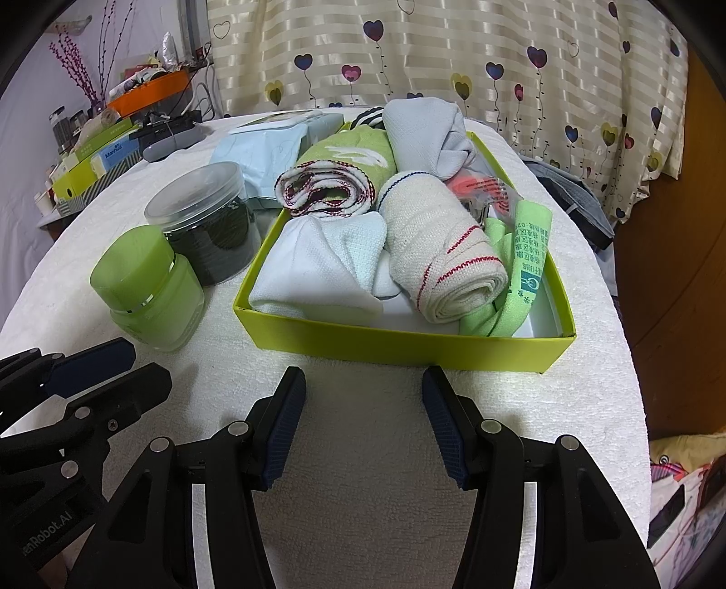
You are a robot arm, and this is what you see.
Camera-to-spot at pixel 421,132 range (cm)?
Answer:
13.2
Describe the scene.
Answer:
A black gripper reaches over a white-covered table holding a shallow yellow-green box of folded and rolled cloths. Lidded jars stand beside the box, with more clutter at the back left. A pale curtain with a heart pattern hangs behind the table.
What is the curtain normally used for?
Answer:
Covering a window
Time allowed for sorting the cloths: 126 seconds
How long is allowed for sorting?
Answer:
The time allowed for sorting is 126 seconds.
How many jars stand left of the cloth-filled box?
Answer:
Two
